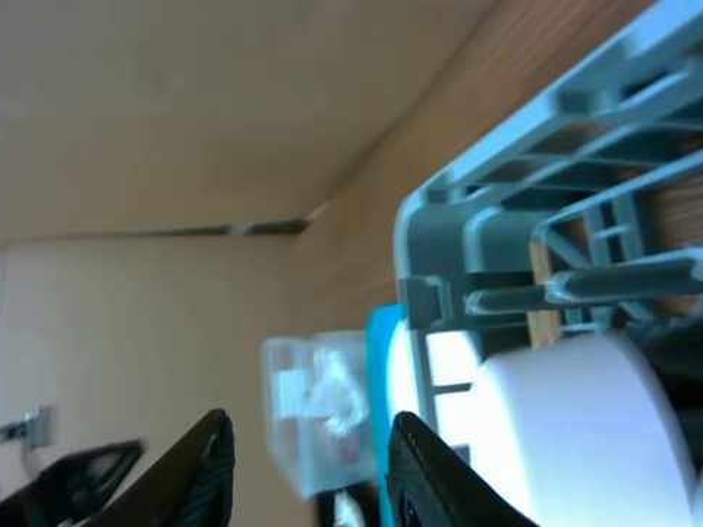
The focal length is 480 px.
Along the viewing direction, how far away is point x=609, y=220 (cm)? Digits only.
24.4
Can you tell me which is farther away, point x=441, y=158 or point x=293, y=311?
point x=293, y=311
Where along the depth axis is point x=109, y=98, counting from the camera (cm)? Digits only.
39.1
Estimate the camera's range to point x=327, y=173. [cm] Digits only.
66.7
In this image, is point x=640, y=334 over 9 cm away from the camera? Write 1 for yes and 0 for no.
1
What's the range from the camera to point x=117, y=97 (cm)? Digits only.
39.0
